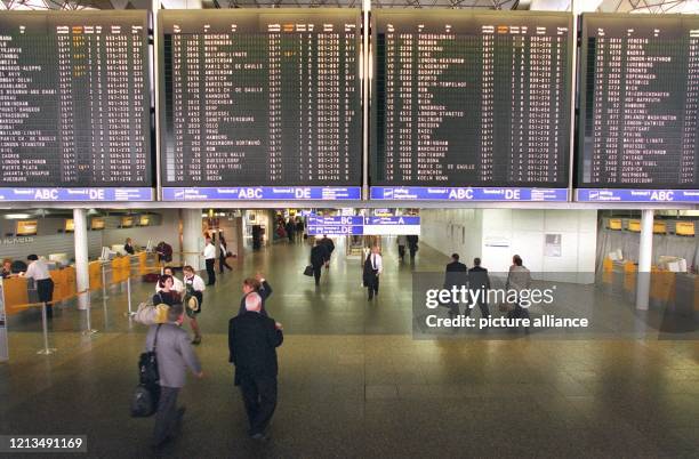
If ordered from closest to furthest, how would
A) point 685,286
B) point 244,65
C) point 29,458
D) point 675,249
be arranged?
point 29,458, point 244,65, point 685,286, point 675,249

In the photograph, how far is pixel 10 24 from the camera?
7.23 metres

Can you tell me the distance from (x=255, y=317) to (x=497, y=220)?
12.4 meters

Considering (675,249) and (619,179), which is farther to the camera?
(675,249)

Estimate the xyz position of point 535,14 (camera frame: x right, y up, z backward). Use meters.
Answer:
(3.13, 3.63, -7.27)

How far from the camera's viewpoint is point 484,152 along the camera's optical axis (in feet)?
24.3

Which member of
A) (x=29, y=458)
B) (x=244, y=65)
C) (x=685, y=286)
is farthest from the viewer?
(x=685, y=286)

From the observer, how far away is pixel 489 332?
873 centimetres

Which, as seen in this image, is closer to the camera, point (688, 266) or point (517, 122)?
point (517, 122)

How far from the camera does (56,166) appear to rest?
24.6ft

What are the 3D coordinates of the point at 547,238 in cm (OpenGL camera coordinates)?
(672, -29, -1462)

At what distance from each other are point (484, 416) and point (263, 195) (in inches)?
188

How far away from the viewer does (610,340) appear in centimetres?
812

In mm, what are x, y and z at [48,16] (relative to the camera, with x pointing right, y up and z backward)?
(-5062, 3582, -7254)

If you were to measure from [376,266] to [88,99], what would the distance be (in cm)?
738

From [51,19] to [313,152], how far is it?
492 cm

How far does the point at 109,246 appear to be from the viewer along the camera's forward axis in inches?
743

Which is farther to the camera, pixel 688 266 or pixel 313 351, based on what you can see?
pixel 688 266

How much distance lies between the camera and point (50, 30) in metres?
7.27

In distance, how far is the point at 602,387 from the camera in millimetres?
5965

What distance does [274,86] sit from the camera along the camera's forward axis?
730 centimetres

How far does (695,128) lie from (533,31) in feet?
10.8

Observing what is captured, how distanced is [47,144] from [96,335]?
3.71m
